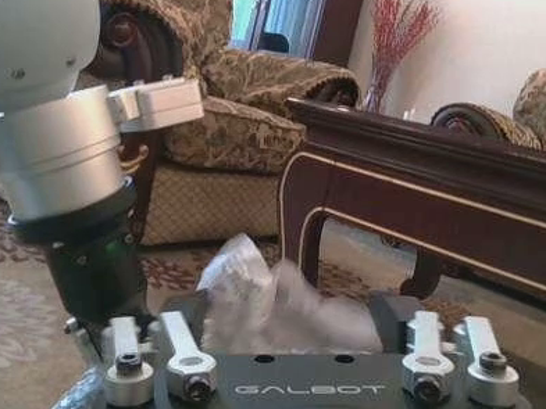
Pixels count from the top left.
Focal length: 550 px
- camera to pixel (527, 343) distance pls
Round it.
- 157 cm
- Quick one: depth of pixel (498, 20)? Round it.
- 291 cm
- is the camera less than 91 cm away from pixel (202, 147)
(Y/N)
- N
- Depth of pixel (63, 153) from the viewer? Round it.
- 27 cm
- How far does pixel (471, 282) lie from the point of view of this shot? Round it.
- 209 cm
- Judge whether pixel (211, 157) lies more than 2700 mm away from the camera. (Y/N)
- N
